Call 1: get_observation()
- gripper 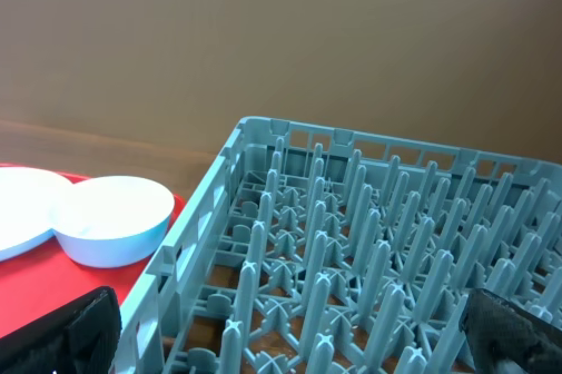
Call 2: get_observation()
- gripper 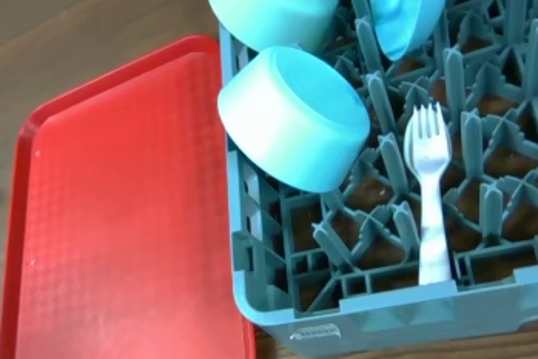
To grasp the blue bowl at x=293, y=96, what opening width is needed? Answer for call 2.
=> 103 mm
